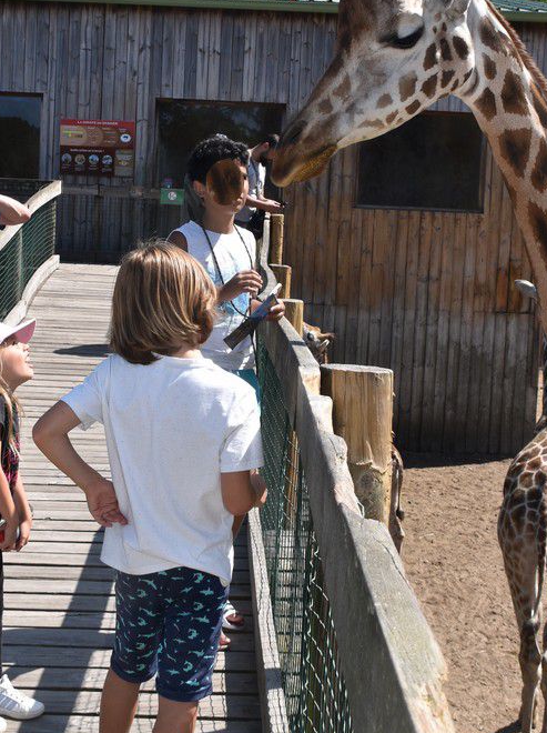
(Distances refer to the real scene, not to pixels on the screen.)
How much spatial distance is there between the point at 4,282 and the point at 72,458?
24.4 feet

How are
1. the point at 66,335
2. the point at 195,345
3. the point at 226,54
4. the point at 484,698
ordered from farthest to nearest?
the point at 226,54, the point at 66,335, the point at 484,698, the point at 195,345

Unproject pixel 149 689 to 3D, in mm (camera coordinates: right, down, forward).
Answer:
(-475, 1233, 4212)

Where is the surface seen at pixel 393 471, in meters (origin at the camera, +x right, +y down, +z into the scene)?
(0.87, 0.76, 7.96)

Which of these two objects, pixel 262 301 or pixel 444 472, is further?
pixel 444 472

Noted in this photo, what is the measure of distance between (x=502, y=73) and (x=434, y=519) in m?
9.87

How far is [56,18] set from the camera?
48.4ft

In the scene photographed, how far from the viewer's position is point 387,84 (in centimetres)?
340

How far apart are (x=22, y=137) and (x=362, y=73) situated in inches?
502

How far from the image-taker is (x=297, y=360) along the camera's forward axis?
3.78 meters

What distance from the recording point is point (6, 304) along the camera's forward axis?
10.4 m

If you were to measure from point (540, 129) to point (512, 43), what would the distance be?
297mm

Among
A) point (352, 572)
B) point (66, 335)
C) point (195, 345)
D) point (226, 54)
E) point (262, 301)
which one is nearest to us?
point (352, 572)

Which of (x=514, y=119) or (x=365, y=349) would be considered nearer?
(x=514, y=119)

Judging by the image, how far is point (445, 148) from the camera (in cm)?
1517

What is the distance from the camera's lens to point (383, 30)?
3.39 meters

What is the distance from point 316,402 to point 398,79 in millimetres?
1052

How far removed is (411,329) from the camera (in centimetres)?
1532

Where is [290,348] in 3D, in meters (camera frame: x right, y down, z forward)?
(0.06, -0.07, 4.11)

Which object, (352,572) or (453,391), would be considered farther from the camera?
(453,391)

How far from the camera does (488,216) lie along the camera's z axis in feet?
49.2

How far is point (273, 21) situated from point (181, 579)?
12677 millimetres

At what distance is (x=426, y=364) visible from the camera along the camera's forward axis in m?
15.5
